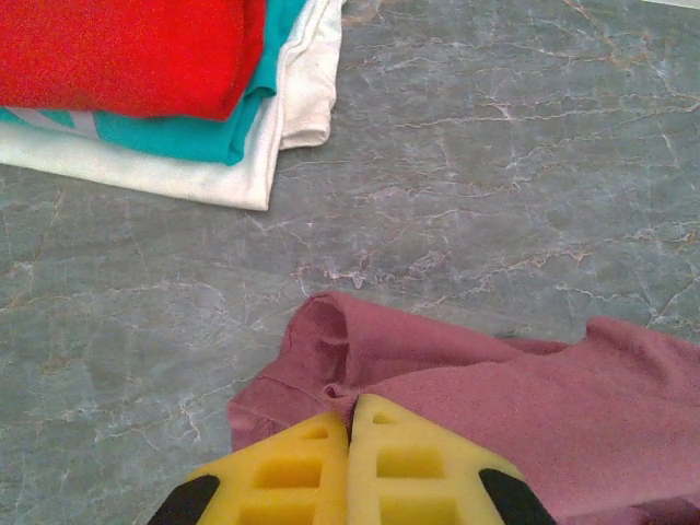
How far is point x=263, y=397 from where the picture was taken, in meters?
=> Point x=263, y=397 sits about 0.208 meters away.
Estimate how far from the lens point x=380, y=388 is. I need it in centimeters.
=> The camera is 18.6 centimeters from point x=380, y=388.
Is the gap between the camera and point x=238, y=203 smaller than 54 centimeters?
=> yep
